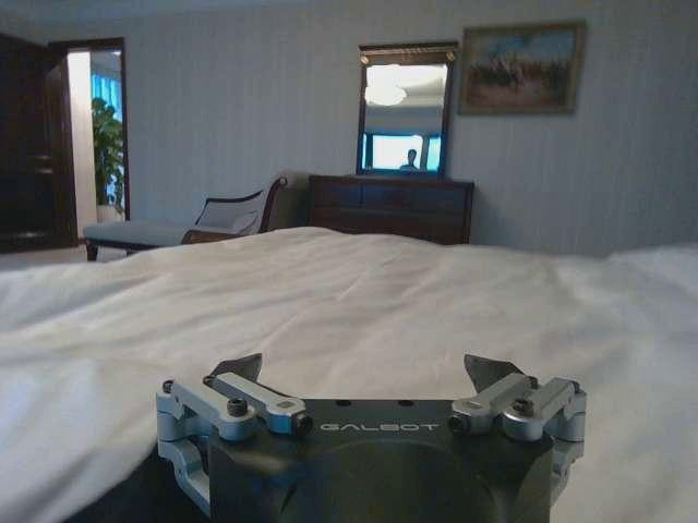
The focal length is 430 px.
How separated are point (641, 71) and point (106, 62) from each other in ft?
15.145

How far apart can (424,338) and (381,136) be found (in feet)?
10.112

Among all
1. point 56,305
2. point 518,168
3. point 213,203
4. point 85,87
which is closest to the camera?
point 56,305

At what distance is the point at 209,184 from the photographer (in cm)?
390.1

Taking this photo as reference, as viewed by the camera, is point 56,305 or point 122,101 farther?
point 122,101

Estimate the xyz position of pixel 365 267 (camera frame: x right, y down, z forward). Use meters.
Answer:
(0.042, 0.005, 0.840)

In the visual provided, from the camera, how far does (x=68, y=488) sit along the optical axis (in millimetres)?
224

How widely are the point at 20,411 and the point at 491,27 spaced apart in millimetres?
3529

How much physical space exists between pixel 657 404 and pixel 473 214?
3031 millimetres

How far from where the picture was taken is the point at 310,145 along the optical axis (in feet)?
11.711

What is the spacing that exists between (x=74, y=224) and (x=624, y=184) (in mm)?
4997

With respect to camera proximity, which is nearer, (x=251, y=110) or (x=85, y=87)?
(x=251, y=110)

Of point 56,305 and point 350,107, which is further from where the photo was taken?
point 350,107

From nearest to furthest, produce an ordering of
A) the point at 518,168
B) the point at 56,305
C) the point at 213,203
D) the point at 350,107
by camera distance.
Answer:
the point at 56,305
the point at 518,168
the point at 350,107
the point at 213,203

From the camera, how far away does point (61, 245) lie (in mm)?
4375

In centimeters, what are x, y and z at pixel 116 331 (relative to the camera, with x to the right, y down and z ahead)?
(-25.3, 7.4, 47.1)

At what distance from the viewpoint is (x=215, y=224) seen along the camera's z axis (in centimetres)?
375.2

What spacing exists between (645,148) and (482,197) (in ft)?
3.589

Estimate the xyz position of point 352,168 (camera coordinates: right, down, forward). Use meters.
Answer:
(0.070, -0.788, 3.494)

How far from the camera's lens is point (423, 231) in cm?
290.5

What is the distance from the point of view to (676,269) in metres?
0.959

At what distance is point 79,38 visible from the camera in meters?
4.096

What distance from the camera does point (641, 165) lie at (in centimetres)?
289.6
